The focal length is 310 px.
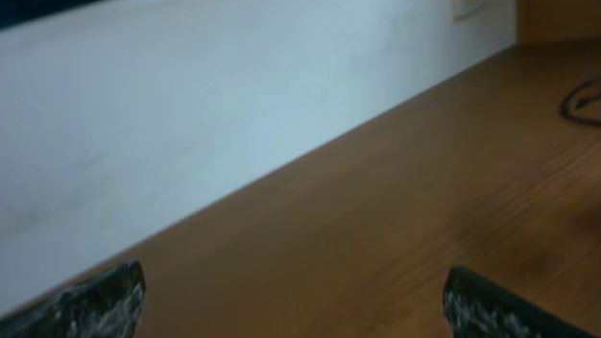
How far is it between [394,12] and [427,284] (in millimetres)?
619

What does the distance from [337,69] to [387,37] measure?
0.150 meters

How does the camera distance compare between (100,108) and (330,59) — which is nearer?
(100,108)

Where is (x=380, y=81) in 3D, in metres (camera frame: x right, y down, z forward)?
(0.188, -0.206, 0.731)

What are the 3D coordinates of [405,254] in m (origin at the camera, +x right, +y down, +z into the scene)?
(0.117, 0.096, 0.346)

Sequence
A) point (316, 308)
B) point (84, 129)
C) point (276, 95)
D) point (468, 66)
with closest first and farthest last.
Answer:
point (316, 308) < point (84, 129) < point (276, 95) < point (468, 66)

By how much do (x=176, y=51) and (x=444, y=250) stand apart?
507 mm

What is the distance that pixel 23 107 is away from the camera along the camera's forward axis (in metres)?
0.460

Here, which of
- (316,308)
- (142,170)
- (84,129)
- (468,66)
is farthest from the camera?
(468,66)

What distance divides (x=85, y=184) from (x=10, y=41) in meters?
0.228

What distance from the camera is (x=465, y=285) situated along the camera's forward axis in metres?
0.086

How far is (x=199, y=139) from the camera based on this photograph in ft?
1.917

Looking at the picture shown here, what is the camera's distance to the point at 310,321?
0.312 m

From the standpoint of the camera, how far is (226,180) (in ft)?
2.057

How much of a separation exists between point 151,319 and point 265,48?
48.2 cm

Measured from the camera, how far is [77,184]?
0.515 m

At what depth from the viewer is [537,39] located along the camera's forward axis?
86.2 centimetres

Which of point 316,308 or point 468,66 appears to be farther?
point 468,66

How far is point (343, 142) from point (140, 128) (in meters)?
0.396

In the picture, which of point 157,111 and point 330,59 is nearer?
point 157,111

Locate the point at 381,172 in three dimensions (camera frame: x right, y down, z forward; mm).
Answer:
(134, 6, 517)

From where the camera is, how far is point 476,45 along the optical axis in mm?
840

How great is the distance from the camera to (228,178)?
62.9cm
